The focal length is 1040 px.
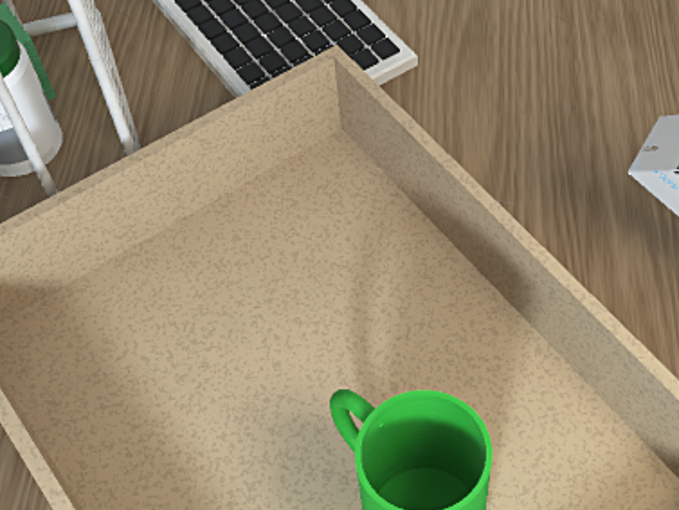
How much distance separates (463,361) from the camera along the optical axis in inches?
25.45

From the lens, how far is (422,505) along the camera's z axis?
592mm

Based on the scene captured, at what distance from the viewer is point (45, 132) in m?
0.74

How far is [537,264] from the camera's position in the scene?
602mm

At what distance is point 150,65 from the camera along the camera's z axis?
813 mm

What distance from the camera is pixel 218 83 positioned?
2.619 ft

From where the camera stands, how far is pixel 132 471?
24.53 inches

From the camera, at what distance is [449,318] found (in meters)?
0.67
